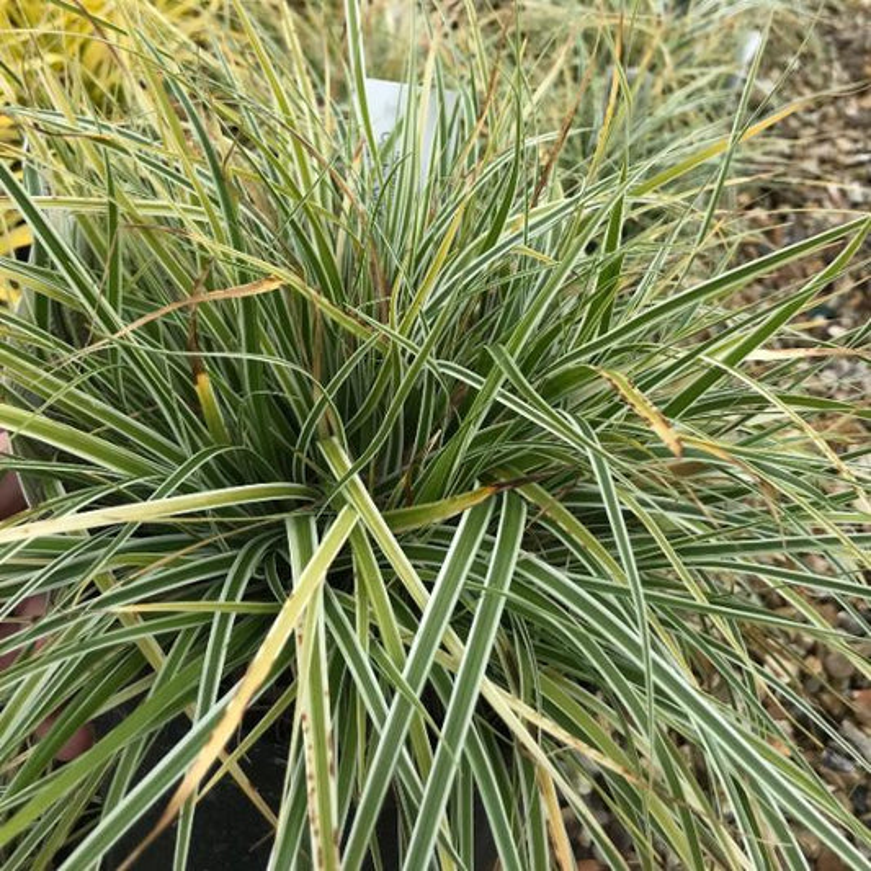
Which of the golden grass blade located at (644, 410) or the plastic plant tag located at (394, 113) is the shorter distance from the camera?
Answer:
The golden grass blade
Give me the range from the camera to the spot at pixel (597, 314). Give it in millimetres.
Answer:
~795 millimetres
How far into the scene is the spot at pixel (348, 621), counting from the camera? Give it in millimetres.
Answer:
~726 millimetres
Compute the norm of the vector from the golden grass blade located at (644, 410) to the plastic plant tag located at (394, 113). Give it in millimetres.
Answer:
~443 millimetres
